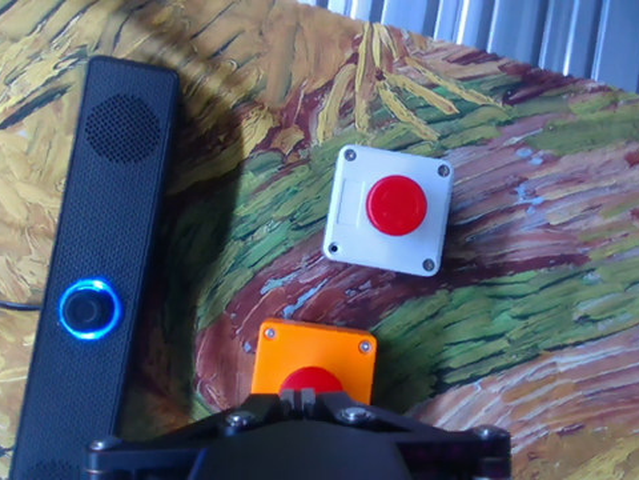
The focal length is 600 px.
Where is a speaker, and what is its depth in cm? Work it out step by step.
Location: (111, 214)
Edge pixels: (50, 266), (143, 284)
Apparent size = sqrt((143 - 50)^2 + (284 - 266)^2) = 95 px
Actual size ≈ 5.7 cm
Distance from the camera = focal length * actual size / apparent size = 600 * 5.7 / 95 = 36.0 cm
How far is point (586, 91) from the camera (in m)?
0.43
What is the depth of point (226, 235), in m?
0.43
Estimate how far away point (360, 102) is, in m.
0.43
